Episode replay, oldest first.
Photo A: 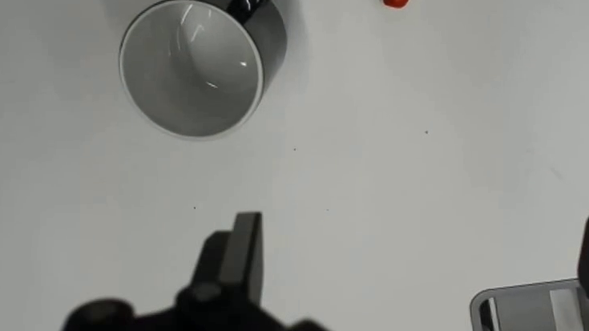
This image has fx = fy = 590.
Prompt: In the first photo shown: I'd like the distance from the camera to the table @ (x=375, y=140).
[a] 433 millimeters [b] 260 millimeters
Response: a

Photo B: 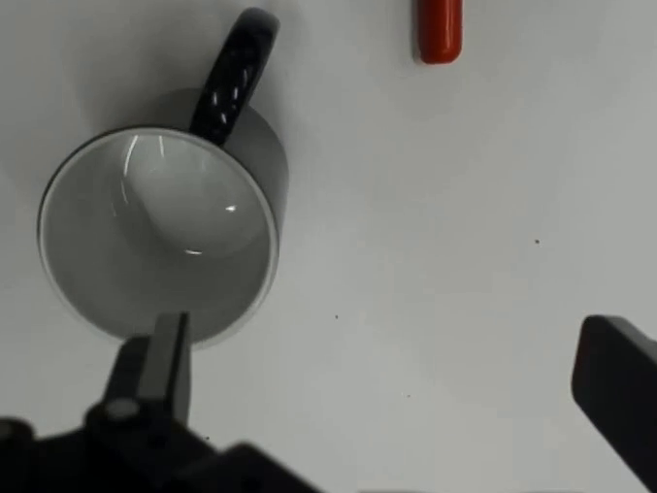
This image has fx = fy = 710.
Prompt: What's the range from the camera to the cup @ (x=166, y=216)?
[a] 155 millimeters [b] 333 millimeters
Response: b

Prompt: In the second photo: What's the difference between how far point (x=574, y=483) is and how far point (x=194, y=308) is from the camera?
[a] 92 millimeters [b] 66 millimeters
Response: a

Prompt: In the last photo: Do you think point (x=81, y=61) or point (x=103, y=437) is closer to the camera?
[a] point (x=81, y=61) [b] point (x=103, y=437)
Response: b

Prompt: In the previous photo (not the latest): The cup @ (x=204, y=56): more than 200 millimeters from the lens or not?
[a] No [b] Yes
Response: b

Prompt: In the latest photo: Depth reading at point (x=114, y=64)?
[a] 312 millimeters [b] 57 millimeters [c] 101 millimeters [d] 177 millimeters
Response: a

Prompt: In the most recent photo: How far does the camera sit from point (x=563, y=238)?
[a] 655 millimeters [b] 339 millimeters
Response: b

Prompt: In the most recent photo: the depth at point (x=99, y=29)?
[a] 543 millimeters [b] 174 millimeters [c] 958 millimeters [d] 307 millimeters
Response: d

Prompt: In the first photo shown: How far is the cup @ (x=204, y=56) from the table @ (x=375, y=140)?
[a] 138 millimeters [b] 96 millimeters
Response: a

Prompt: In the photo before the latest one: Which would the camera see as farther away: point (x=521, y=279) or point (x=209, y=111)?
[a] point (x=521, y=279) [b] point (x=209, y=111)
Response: a

